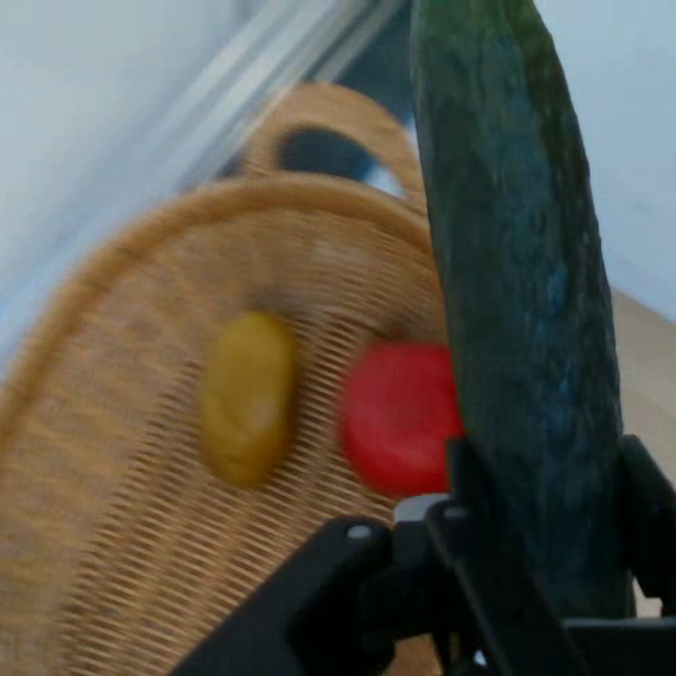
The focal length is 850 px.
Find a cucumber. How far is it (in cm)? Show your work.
Position in the image: (504, 161)
Opposite edges: (447, 320), (609, 293)
Span in the image = sqrt((609 - 447)^2 + (320 - 293)^2) = 164 px
Real span: about 3.1 cm
Depth = focal length * real span / span in the image = 850 * 3.1 / 164 = 16.1 cm
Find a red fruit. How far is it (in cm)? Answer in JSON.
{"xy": [402, 411], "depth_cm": 39.3}
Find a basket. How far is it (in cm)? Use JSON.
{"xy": [95, 552], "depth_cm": 46.2}
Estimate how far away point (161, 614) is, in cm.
44.5
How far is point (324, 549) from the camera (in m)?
0.130
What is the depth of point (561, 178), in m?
0.150
